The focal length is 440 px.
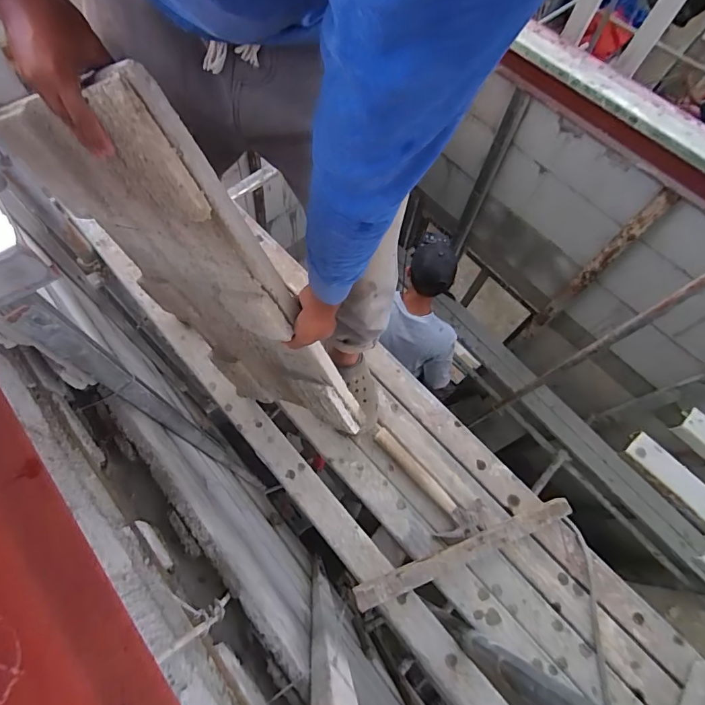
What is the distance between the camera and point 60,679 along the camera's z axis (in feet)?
1.089

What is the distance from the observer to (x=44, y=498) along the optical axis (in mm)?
385

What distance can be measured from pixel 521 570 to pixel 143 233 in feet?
3.433

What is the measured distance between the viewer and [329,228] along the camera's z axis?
488 mm

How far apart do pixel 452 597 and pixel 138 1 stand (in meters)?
1.174

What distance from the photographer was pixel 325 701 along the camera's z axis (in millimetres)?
647

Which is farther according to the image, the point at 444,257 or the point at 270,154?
the point at 444,257

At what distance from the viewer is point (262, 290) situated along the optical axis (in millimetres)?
643

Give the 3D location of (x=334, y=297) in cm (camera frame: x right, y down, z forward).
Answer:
(-2.7, -7.7, 59.0)

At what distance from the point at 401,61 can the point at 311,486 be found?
97.0cm

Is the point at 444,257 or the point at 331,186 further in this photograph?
the point at 444,257

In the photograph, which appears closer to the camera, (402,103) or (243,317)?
(402,103)

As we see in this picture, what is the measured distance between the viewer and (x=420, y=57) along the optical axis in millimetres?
224

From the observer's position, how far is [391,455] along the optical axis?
1100 millimetres

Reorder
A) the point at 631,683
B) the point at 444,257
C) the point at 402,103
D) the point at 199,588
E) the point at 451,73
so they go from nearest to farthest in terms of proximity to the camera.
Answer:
the point at 451,73
the point at 402,103
the point at 199,588
the point at 631,683
the point at 444,257

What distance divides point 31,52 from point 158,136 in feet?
0.440

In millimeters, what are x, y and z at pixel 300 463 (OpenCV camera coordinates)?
(-134, 269, 1080)

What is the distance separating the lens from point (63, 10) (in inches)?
15.71

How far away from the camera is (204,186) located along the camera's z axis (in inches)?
20.11

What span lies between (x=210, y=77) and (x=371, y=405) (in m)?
0.789

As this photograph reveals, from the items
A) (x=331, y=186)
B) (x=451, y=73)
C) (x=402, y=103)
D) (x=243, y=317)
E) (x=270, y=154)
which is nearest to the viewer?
(x=451, y=73)

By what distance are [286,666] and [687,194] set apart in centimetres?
212.3

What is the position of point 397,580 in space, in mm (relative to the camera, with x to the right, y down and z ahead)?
(91, 485, 978)
